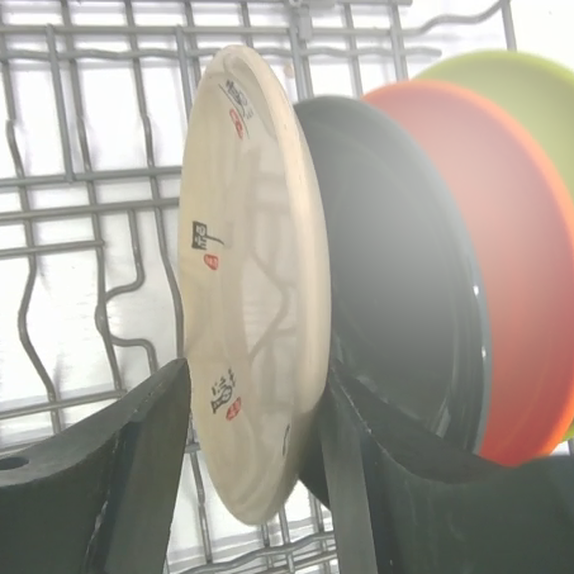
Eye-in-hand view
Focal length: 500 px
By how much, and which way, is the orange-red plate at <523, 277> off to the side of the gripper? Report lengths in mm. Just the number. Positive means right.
76
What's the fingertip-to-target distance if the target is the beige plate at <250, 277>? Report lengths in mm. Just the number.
30
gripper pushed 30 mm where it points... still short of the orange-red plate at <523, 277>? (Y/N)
N
